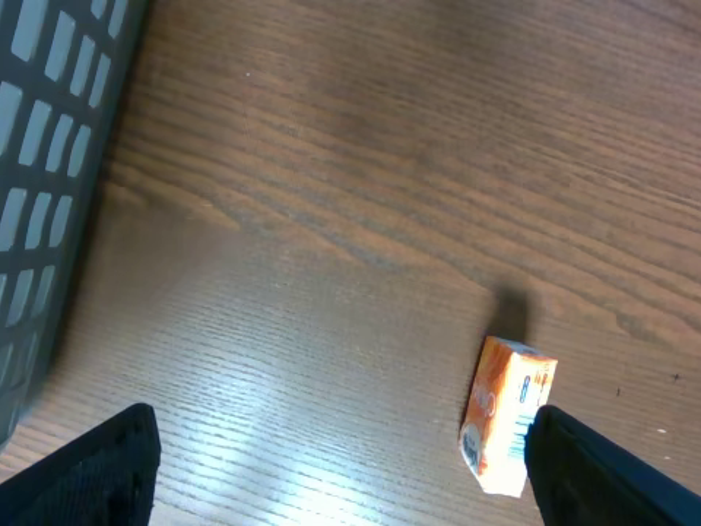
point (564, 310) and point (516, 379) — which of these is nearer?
point (516, 379)

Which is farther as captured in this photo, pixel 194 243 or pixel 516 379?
pixel 194 243

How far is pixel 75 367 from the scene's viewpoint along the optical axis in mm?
288

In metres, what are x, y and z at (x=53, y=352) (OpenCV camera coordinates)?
(-0.184, 0.055, 0.287)

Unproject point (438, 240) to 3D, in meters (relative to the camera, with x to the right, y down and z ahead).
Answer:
(0.054, -0.014, 0.294)

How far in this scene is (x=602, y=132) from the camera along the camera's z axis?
296mm

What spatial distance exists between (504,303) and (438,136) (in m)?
0.111

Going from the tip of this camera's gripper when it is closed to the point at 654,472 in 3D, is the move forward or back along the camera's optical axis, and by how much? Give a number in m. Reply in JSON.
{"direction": "back", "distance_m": 0.027}

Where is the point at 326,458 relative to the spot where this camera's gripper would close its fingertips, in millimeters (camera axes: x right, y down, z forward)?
(-12, 88, 201)

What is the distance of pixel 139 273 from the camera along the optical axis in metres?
0.287

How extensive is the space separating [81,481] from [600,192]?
12.24 inches

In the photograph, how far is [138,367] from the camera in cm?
28.9

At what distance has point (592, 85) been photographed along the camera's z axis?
0.968 feet

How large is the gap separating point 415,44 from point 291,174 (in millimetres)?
110

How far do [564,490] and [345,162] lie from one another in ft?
0.771

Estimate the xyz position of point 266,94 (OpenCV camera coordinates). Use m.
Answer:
(-0.051, -0.102, 0.287)

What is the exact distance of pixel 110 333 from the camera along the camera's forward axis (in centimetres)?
28.8

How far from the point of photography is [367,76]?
0.289 m

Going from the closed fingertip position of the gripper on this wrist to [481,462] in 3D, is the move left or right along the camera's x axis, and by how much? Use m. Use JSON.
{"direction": "right", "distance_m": 0.072}

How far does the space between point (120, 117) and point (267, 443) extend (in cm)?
22.0

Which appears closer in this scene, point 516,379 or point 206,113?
point 516,379

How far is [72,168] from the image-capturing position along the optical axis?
0.770ft

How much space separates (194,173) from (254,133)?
0.044 metres

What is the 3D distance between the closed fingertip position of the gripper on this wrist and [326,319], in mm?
198

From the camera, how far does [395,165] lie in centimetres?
29.1
